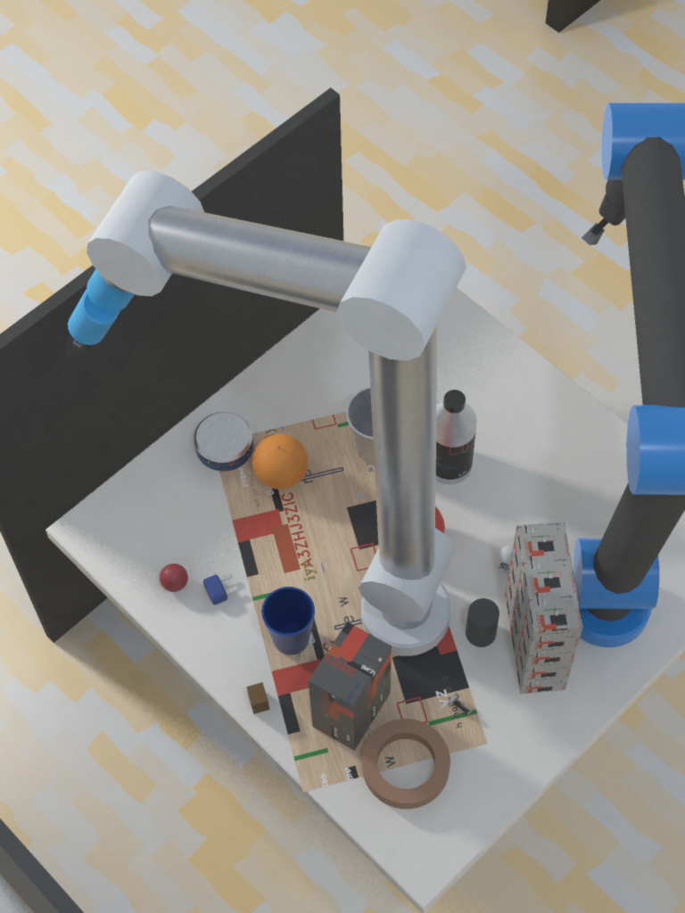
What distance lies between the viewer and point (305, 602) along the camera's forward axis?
2161 mm

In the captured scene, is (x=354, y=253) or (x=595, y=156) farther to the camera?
(x=595, y=156)

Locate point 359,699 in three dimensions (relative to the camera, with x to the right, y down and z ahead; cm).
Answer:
(2.2, 30.2, 200.9)

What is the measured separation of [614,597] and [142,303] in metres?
0.819

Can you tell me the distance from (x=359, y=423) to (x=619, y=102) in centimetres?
149.5

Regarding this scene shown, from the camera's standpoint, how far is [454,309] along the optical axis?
2.480 m

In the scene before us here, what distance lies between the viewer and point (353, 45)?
3.609 metres

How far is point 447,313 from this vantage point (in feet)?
8.125

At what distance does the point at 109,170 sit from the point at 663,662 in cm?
179.9

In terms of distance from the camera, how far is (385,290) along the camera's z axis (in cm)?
151.6

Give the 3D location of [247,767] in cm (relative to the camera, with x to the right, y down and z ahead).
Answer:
(-16.4, 53.6, 278.8)

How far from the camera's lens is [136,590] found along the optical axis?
2.255 m

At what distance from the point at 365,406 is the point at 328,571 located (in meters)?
0.247

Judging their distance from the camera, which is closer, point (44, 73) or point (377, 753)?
point (377, 753)

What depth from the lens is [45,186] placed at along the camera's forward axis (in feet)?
11.241

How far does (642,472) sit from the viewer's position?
1.636 m

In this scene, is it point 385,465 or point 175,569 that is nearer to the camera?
point 385,465

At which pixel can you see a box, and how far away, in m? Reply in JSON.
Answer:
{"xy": [542, 607], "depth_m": 2.000}
